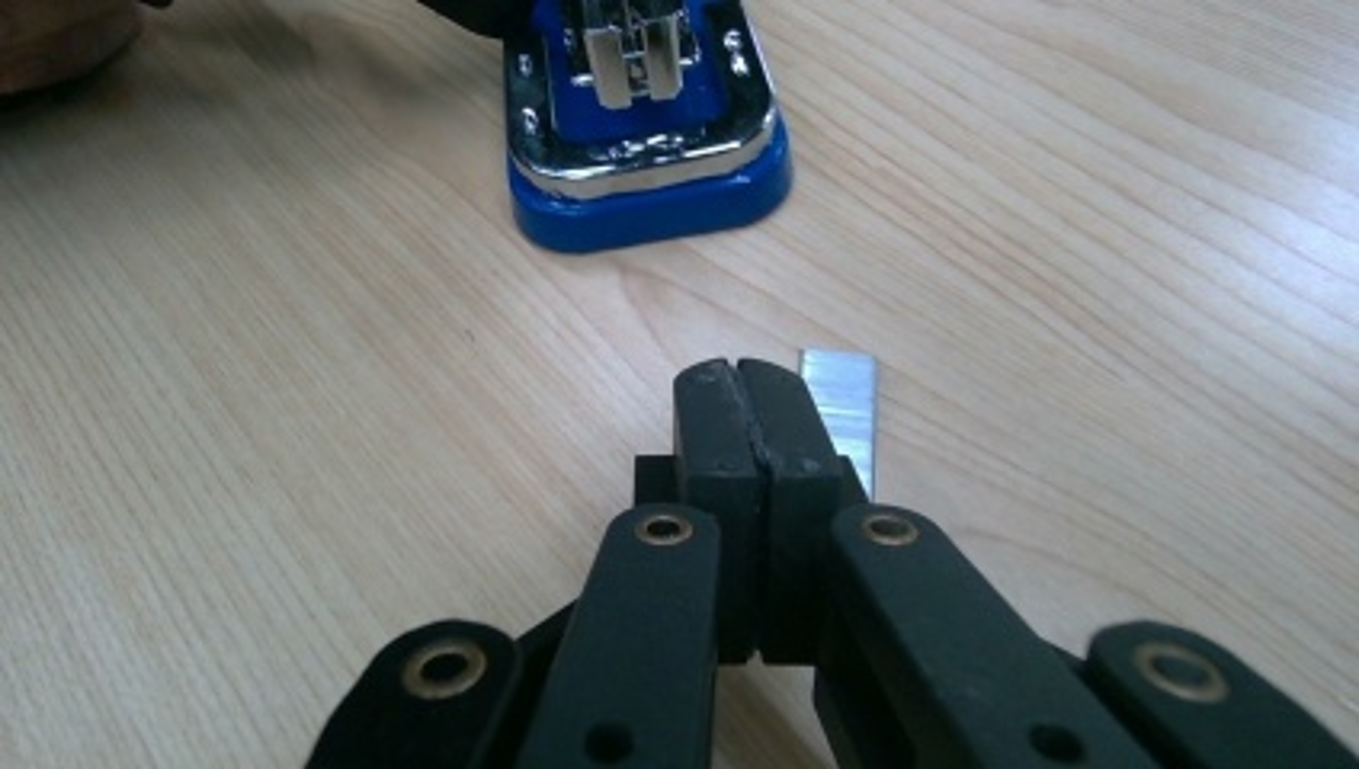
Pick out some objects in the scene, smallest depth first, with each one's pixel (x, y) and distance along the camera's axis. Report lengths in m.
1. silver metal strip: [604, 43], 0.111 m
2. silver metal strip: [661, 36], 0.112 m
3. blue stapler: [629, 123], 0.134 m

